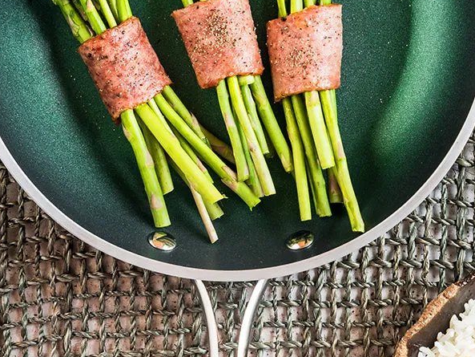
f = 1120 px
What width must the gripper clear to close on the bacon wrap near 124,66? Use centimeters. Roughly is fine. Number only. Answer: 4
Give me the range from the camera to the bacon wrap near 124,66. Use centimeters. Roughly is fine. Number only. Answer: 54
